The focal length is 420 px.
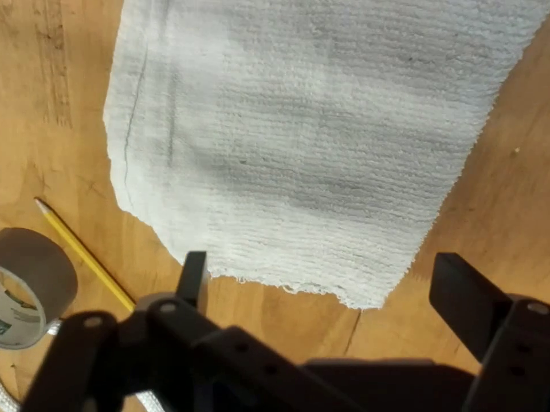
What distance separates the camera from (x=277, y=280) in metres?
0.309

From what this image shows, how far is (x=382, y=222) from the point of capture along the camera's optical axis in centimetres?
28.0

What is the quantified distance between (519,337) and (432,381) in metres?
0.024

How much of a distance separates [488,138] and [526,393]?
21.5cm

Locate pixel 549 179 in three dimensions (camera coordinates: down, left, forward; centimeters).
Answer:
(-1.6, -16.6, 27.0)

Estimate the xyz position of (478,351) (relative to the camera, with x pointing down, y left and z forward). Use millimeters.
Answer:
(46, -64, 138)

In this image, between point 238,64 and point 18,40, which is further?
point 18,40

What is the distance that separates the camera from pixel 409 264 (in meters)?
0.290

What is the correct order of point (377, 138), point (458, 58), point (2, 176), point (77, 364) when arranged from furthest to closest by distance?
1. point (2, 176)
2. point (377, 138)
3. point (458, 58)
4. point (77, 364)

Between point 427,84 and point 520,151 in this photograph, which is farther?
point 520,151

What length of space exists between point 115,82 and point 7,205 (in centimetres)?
15.8

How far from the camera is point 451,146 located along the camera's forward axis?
25.6 centimetres

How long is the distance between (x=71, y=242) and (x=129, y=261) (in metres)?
0.049

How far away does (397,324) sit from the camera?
0.331 meters

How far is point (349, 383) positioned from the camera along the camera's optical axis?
0.090 metres

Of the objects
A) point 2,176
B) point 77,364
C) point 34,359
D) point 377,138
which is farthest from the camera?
point 34,359

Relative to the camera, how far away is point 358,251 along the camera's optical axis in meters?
0.289

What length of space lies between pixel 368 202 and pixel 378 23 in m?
0.106

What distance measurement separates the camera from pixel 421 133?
25.4 cm

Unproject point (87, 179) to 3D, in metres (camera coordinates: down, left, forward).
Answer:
(-0.020, 0.143, 0.310)

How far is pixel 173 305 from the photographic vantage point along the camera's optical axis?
115mm

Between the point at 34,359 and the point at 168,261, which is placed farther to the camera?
the point at 34,359

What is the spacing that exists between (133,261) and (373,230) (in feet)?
0.633
